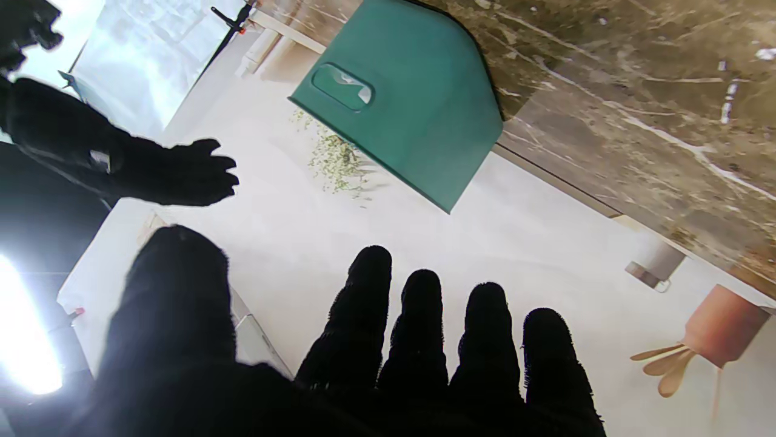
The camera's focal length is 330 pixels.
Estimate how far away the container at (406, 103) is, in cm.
29.7
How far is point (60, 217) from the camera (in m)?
2.35
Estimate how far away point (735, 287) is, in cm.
45.4
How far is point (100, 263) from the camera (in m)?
1.01
